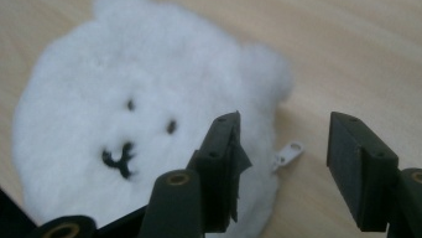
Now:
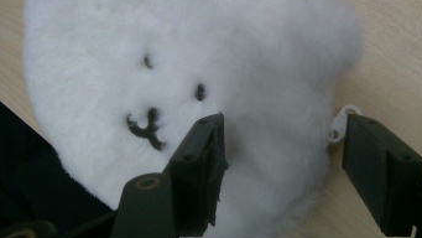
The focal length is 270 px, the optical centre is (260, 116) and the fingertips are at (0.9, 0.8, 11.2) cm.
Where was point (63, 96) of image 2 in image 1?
[48, 132]
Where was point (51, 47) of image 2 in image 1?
[49, 93]
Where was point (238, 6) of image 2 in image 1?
[206, 58]
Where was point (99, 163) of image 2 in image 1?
[67, 192]
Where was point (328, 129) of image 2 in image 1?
[276, 155]
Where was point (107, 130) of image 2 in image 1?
[81, 161]
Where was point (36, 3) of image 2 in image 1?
[48, 60]
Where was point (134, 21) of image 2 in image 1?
[125, 73]
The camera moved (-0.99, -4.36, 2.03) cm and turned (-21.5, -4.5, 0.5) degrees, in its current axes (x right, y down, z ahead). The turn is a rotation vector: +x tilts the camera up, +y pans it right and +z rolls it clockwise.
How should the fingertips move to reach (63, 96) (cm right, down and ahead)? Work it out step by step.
Match in image 1: (48, 132)
Lens distortion: small
With the camera's turn undone = (48, 132) rotated by (21.5, 4.5, -0.5) degrees = (71, 32)
Disparity in y = 32 - 96 = -64 px
Pixels from centre = 32 - 116 = -84 px
Depth = (focal length · move down - pixels from centre · move ahead) / disparity = (270 · (-4.36) - (-84) · 2.03) / (-64) = (-1177.2 - (-170.52)) / (-64) = -1006.68 / (-64) = 15.7 cm
Right of the camera = (x - centre x) · depth / focal length = (63 - 260) · 15.7 / 270 = -11.5 cm
Down from the camera = (y - centre y) · depth / focal length = (96 - 116) · 15.7 / 270 = -1.2 cm
From the fingertips = (right, down, depth) - fingertips = (-11.5, -1.2, 15.7) - (0.9, 0.8, 11.2) = (-12.4, -2.0, 4.5) cm
If I closed now, would that point be between the fingertips? no
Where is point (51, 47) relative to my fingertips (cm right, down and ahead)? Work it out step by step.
Match in image 1: (49, 93)
Lens distortion: small
With the camera's turn undone = (49, 93) rotated by (21.5, 4.5, -0.5) degrees = (61, -11)
Disparity in y = -11 - 47 = -58 px
Pixels from centre = -11 - 116 = -127 px
Depth = (focal length · move down - pixels from centre · move ahead) / disparity = (270 · (-4.36) - (-127) · 2.03) / (-58) = (-1177.2 - (-257.81)) / (-58) = -919.39 / (-58) = 15.9 cm
Right of the camera ≈ -12.5 cm
Down from the camera ≈ -4.1 cm
From the fingertips = (right, down, depth) - fingertips = (-12.5, -4.1, 15.9) - (0.9, 0.8, 11.2) = (-13.4, -4.9, 4.7) cm
If I closed now, would that point be between the fingertips? no
